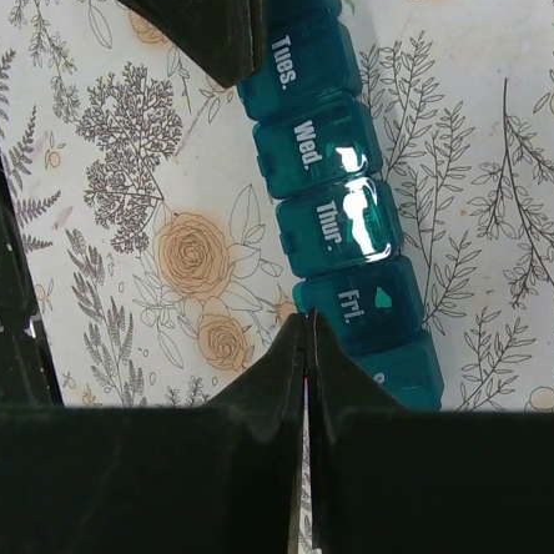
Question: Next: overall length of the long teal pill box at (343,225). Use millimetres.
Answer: Approx. 42 mm.

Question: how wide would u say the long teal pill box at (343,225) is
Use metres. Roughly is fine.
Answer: Approx. 0.03 m.

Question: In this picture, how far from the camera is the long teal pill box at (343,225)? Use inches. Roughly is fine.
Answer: Approx. 7 in.

